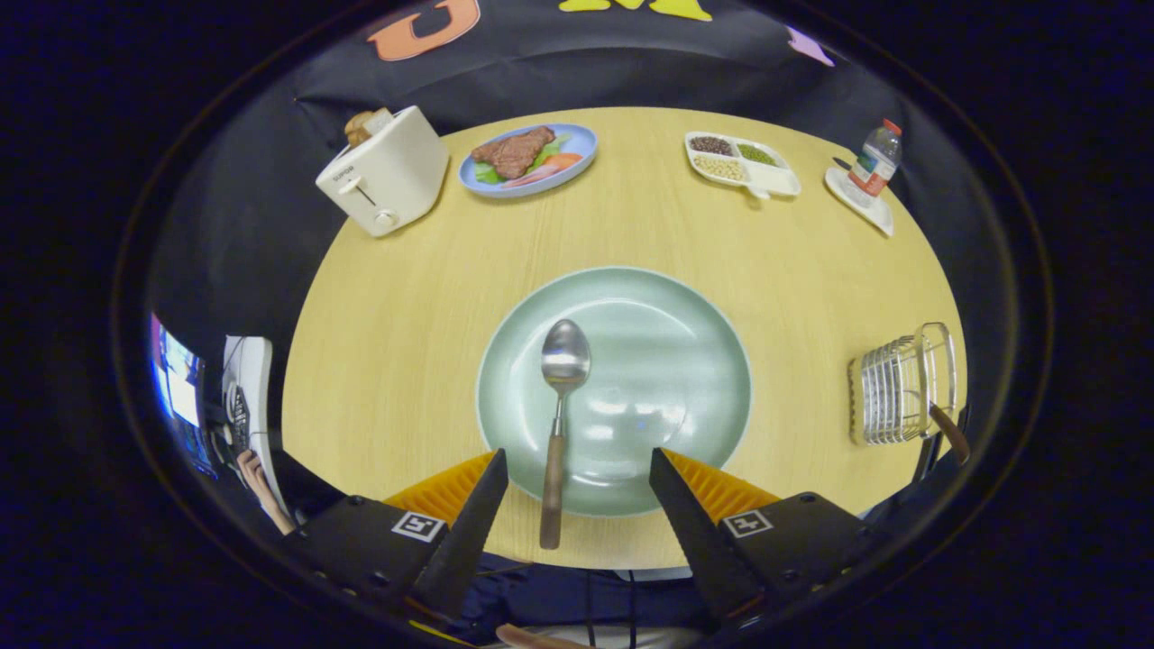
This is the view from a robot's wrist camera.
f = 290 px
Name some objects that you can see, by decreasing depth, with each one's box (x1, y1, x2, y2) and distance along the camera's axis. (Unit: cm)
blue oval plate: [458, 123, 598, 198], 34.7 cm
brown steak: [472, 126, 555, 179], 32.7 cm
white divided tray: [684, 132, 801, 199], 27.8 cm
metal spoon: [540, 319, 591, 549], 23.0 cm
green plate: [477, 267, 752, 516], 22.0 cm

